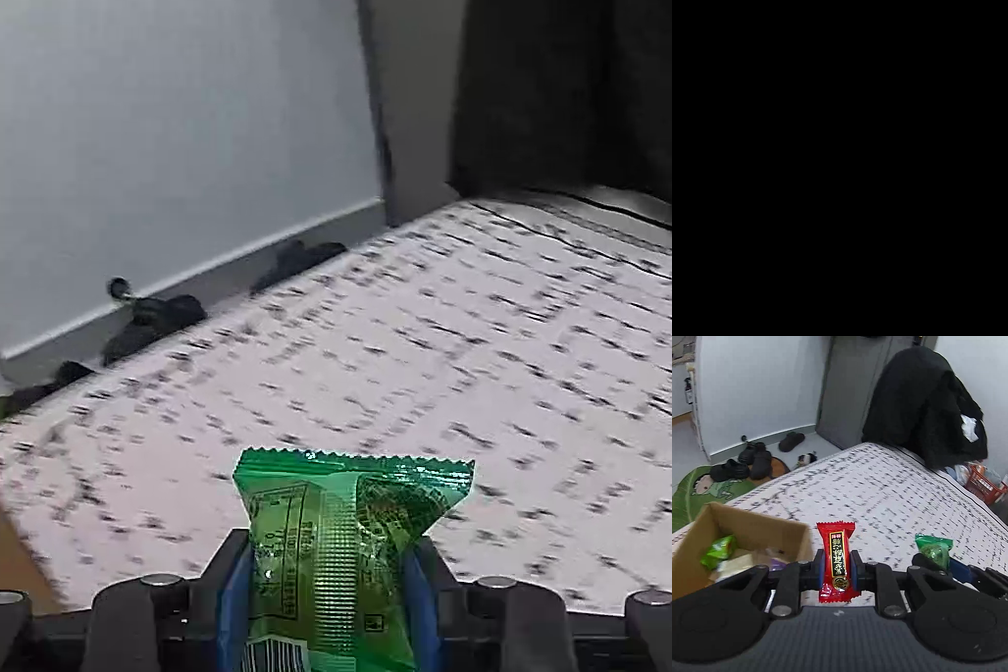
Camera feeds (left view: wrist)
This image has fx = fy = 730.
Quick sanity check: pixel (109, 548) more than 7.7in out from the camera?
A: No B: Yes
B: Yes
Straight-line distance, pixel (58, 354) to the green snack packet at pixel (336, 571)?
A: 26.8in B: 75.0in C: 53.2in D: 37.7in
C: 53.2in
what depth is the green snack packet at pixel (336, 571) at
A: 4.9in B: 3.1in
A: 4.9in
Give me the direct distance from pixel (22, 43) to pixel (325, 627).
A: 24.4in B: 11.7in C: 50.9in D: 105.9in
C: 50.9in
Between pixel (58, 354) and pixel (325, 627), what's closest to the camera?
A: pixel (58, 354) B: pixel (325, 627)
B: pixel (325, 627)
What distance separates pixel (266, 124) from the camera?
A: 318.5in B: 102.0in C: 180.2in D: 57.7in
D: 57.7in
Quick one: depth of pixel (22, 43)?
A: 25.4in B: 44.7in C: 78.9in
B: 44.7in
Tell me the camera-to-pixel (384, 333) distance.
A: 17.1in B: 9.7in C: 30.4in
A: 17.1in
